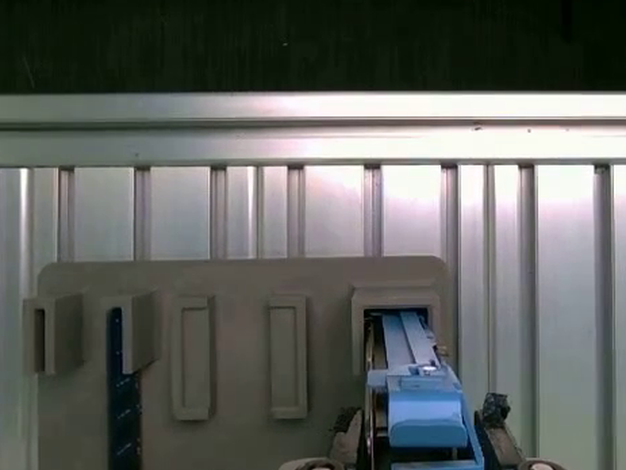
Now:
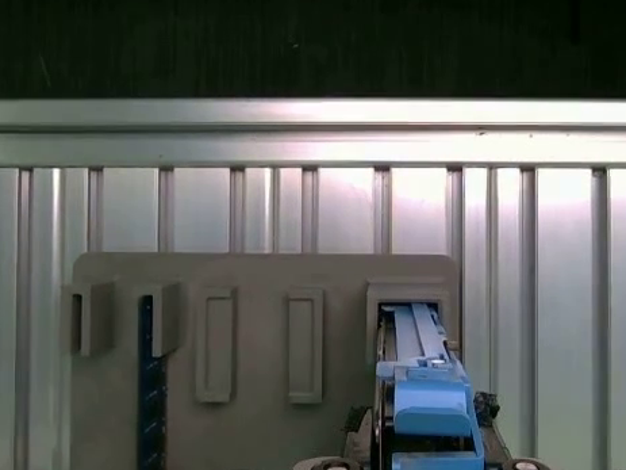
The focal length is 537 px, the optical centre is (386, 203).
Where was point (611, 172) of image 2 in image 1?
[615, 169]
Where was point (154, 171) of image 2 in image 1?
[130, 171]
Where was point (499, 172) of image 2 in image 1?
[496, 169]
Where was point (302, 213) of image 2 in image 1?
[287, 214]
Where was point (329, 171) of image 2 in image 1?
[316, 169]
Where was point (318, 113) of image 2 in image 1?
[303, 108]
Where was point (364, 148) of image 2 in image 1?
[353, 144]
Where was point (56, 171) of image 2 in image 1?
[23, 171]
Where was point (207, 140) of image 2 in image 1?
[185, 137]
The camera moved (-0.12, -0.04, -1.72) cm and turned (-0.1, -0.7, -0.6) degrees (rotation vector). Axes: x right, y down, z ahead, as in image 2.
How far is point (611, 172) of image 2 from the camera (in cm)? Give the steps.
Same point in image 1: (615, 169)
Lens distortion: small
With the camera's turn undone = (615, 169) rotated by (0.1, 0.7, 0.6) degrees = (623, 170)
Shift in x = 623 - 611 = 12 px
Pixels from centre = 623 - 386 = 237 px
Depth = (focal length * move right - pixels from centre * move ahead) / shift = (537 * (-0.12) - 237 * (-1.72)) / 12 = (-64.44 - (-407.64)) / 12 = 343.2 / 12 = 28.6 cm
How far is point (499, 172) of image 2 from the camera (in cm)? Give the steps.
Same point in image 1: (496, 169)
Lens distortion: small
With the camera's turn undone = (496, 169) rotated by (0.1, 0.7, 0.6) degrees = (503, 169)
Shift in x = 503 - 499 = 4 px, too small to triangulate
Depth by eye: about 29.4 cm
